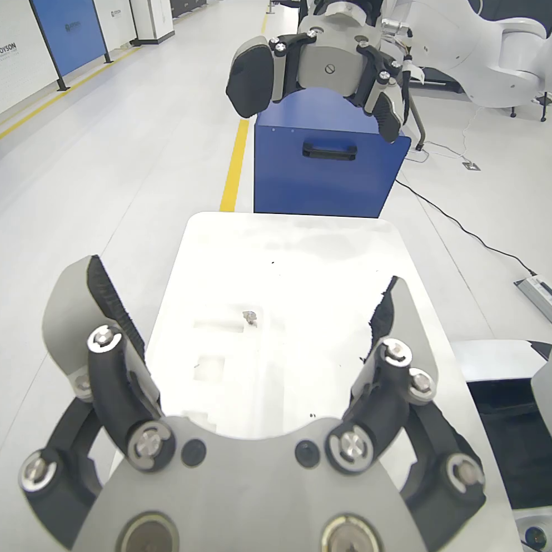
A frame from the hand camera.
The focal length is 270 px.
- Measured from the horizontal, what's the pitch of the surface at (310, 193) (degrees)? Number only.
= 89
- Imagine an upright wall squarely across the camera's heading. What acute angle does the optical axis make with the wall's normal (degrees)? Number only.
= 50
